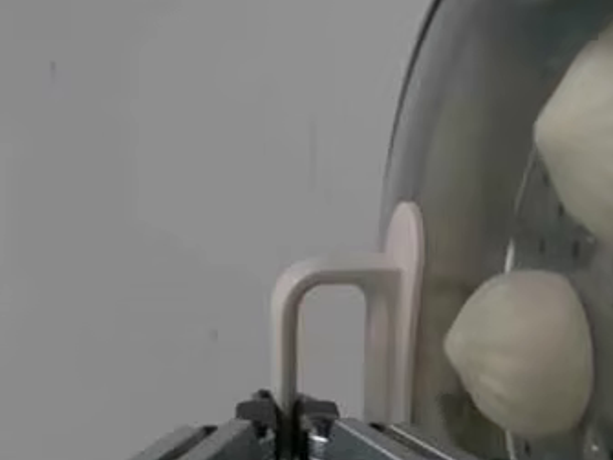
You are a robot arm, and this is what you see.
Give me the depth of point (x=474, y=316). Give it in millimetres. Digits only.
281
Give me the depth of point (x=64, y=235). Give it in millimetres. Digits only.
503
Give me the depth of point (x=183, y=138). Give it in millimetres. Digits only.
507
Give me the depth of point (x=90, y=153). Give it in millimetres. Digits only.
499
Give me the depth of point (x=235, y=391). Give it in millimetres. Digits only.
537
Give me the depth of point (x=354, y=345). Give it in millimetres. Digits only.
545
